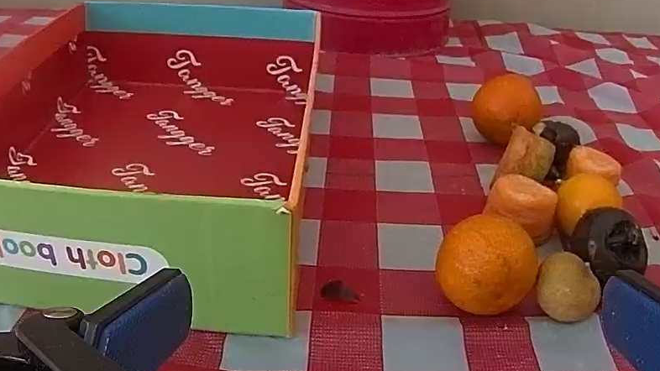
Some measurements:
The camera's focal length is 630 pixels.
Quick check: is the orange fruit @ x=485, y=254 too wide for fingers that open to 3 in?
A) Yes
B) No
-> B
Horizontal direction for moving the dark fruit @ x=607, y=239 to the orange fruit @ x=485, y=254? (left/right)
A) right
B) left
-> B
